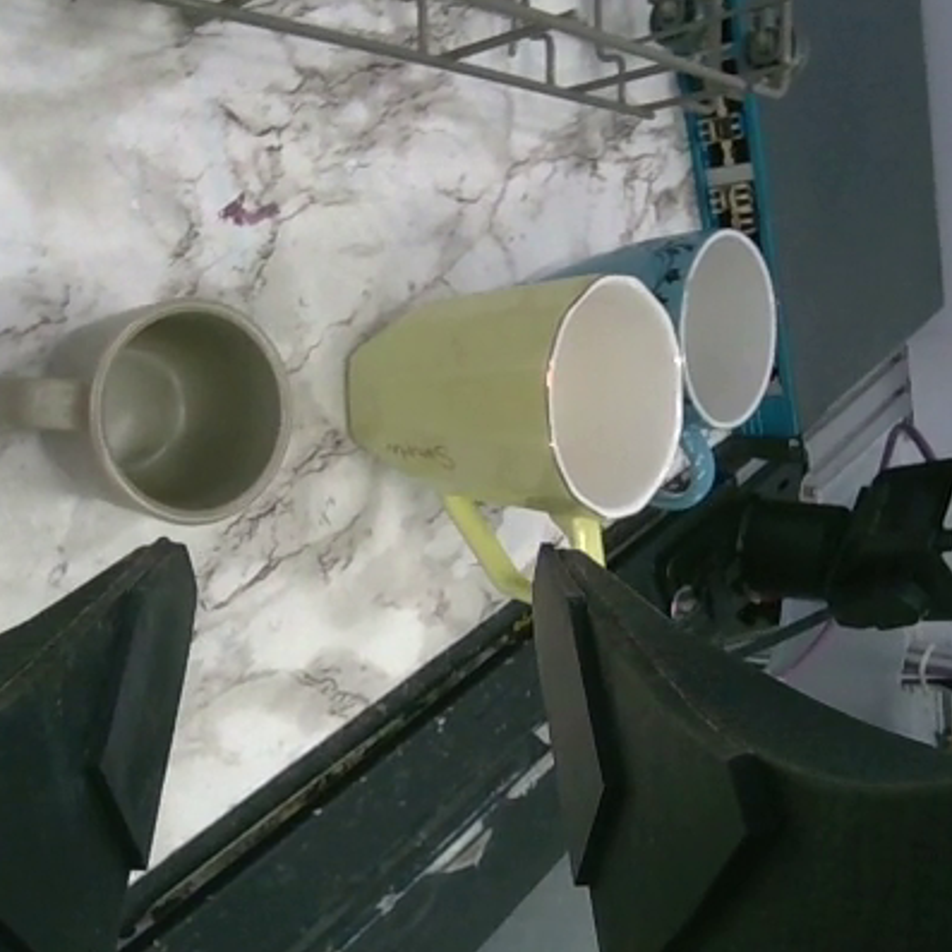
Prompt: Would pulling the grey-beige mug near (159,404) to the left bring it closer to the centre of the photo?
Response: No

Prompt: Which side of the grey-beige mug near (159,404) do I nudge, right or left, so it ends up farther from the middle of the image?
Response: Right

